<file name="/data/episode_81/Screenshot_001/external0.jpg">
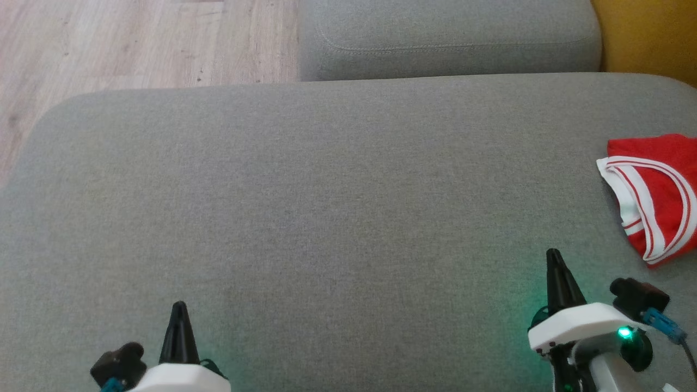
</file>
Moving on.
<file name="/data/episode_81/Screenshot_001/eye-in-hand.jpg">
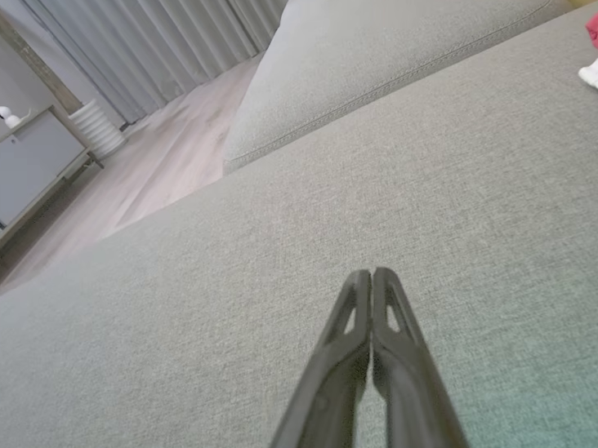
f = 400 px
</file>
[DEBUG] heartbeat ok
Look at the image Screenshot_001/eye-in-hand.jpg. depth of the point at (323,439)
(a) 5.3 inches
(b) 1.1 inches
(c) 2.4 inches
(c) 2.4 inches
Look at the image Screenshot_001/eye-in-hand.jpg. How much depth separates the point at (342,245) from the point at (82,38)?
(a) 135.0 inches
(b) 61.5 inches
(a) 135.0 inches
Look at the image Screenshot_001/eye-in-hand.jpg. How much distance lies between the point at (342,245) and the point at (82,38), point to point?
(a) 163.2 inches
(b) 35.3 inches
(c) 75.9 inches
(a) 163.2 inches
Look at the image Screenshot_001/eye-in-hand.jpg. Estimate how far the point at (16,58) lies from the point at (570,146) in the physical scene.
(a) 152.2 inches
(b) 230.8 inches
(a) 152.2 inches
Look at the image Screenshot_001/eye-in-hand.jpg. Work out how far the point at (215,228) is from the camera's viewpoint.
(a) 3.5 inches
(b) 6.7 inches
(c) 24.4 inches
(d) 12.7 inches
(d) 12.7 inches
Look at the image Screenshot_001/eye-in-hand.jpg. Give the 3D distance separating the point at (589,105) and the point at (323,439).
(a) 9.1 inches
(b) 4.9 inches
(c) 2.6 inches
(a) 9.1 inches
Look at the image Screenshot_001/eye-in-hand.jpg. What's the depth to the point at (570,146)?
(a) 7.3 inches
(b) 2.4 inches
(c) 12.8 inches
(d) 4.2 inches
(a) 7.3 inches
